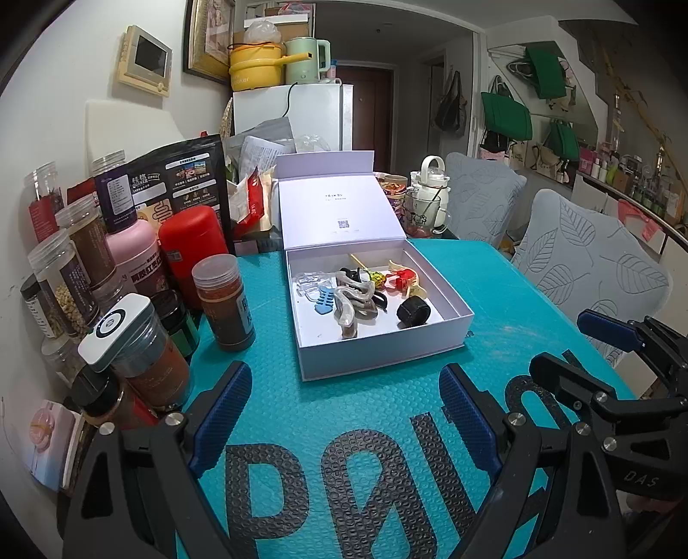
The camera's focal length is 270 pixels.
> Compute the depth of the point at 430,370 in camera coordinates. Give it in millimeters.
Somewhere near 307 mm.
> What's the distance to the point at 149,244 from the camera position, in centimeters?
Around 30.3 cm.
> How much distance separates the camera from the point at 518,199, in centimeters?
Roughly 65.2 cm from the viewpoint.
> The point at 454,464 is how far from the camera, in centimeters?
I'd say 20.5 cm.
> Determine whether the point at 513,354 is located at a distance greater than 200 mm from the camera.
yes
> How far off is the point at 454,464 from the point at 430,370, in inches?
Just about 4.9 in.
